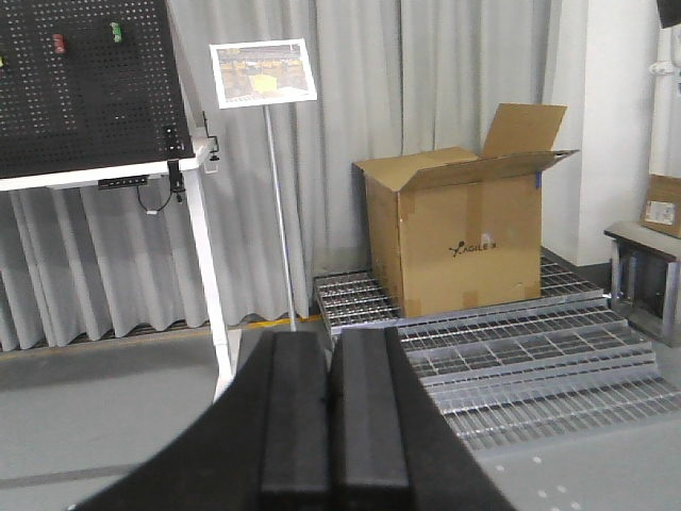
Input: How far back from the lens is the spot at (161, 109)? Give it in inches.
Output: 54.9 in.
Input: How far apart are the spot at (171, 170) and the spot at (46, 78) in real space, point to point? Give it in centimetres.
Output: 38.6 cm.
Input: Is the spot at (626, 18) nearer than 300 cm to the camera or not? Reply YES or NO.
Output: YES.
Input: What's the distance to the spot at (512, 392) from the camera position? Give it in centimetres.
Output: 163.6 cm.
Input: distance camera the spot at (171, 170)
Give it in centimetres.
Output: 140.0 cm.
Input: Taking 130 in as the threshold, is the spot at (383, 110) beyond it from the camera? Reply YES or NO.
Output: NO.
